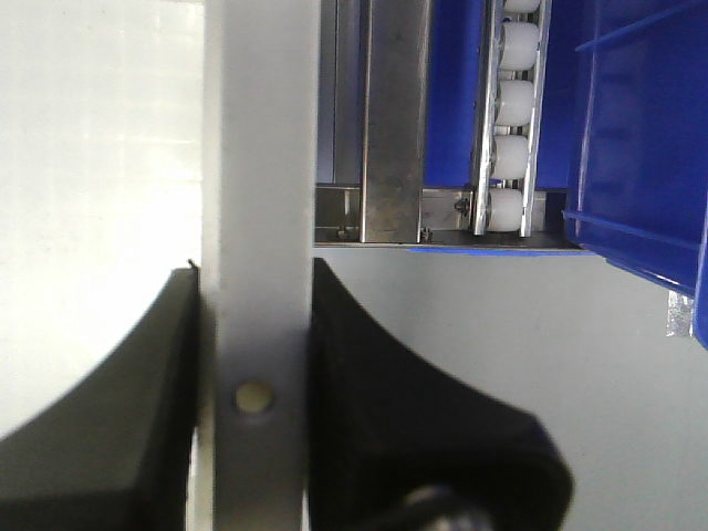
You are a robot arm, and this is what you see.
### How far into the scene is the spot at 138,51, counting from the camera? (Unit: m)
0.272

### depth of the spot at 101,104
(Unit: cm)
27.1

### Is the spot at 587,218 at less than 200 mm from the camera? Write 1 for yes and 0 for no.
0

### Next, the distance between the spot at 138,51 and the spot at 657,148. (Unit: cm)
27.8

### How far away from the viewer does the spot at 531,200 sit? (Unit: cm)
36.9

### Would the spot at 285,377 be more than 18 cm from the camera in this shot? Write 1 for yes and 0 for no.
0

